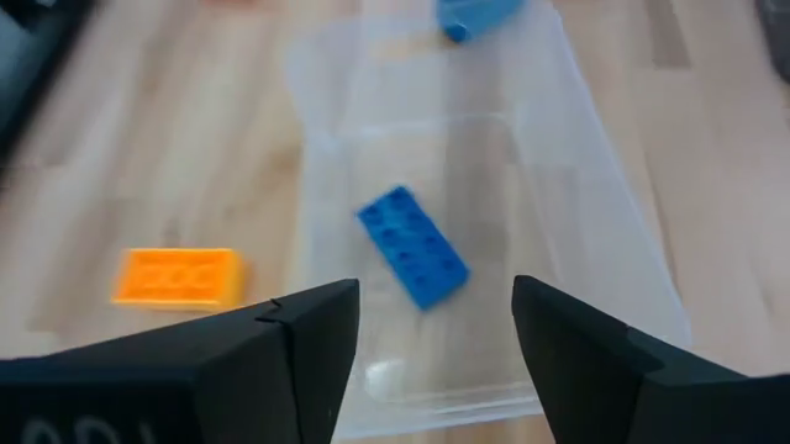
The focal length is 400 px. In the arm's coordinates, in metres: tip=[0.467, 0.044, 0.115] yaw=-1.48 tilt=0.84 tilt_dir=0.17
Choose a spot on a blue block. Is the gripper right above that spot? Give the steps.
Blue block: at (414, 247)
Going straight down, the gripper lands at: (440, 362)
Gap right in the image ≈ -0.010 m
Gap up in the image ≈ 0.054 m
Image right, in the arm's axes = (cos(yaw), sin(yaw)) = (cos(-1.48), sin(-1.48)) = (0.091, -0.996)
Image up, in the arm's axes = (-sin(yaw), cos(yaw)) = (0.996, 0.091)
Move = gap right × image right + gap up × image up = -0.010 × (0.091, -0.996) + 0.054 × (0.996, 0.091) = (0.053, 0.015) m
Goal = tip + move = (0.467, 0.044) + (0.053, 0.015) = (0.520, 0.059) m
Length of the move = √(0.053² + 0.015²) = 0.055 m
Lined up (within 0.02 m)? 0.055 ≥ 0.02, so no
